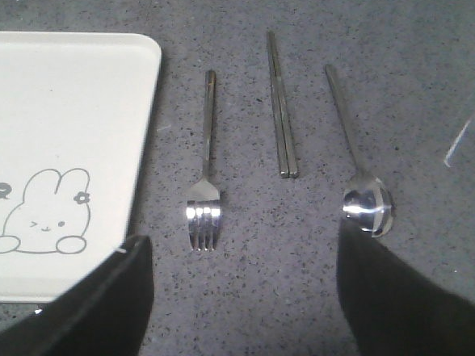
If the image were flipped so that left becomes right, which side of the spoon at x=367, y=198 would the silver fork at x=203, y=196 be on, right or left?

Right.

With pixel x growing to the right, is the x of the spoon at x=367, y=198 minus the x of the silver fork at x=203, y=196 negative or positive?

Positive.

